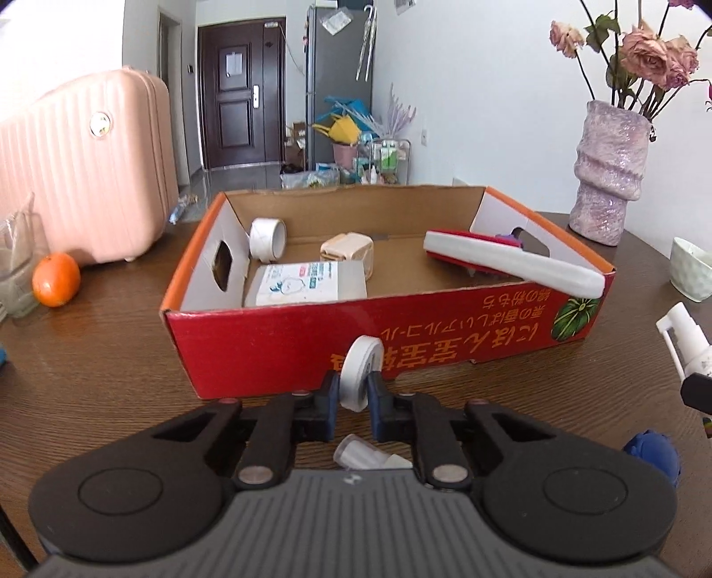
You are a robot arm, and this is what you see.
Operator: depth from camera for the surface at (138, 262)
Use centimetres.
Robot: 35 centimeters.
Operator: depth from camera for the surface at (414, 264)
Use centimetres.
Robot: 36 centimeters.
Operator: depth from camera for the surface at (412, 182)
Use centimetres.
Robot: 189 centimeters.
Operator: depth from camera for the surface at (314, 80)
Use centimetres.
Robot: 238 centimeters.
